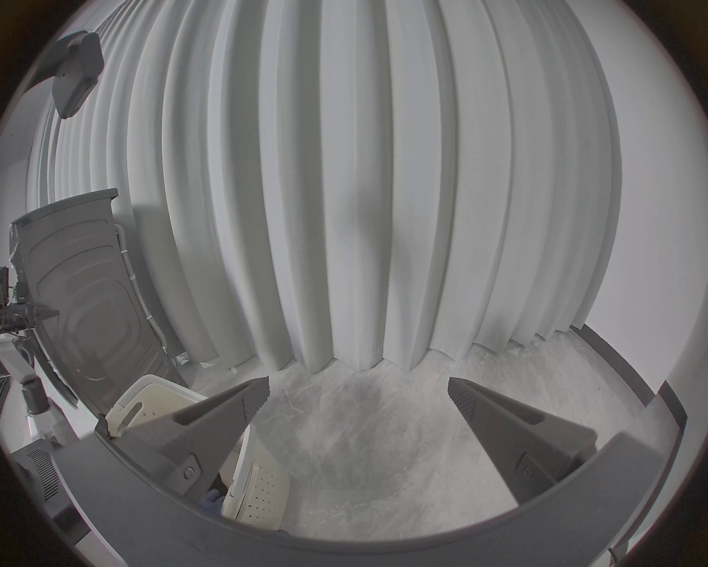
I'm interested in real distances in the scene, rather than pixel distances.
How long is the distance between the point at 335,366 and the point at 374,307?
361 mm

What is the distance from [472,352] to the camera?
0.817 m

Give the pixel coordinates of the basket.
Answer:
(258, 480)

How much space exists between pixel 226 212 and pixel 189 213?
189mm

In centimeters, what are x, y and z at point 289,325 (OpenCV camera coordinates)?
(-24.7, 15.7, 69.9)

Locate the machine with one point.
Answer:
(82, 296)

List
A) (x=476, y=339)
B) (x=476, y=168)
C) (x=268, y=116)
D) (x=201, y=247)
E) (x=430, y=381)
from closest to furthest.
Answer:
(x=268, y=116), (x=476, y=168), (x=201, y=247), (x=430, y=381), (x=476, y=339)

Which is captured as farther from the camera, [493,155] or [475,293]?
[475,293]

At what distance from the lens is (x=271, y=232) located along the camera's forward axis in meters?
0.559

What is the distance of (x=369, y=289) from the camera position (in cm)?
60.3

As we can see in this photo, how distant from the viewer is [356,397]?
2.177 ft

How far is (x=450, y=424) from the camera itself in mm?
525

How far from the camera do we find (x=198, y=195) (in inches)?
19.48

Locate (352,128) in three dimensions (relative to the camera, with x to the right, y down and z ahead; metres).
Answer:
(-0.005, -0.396, 0.408)

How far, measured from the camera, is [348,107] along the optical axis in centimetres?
38.7

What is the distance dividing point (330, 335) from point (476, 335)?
0.678 meters

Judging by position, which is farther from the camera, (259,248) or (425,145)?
(259,248)

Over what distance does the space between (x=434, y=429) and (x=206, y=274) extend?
37.74 inches

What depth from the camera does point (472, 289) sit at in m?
0.630
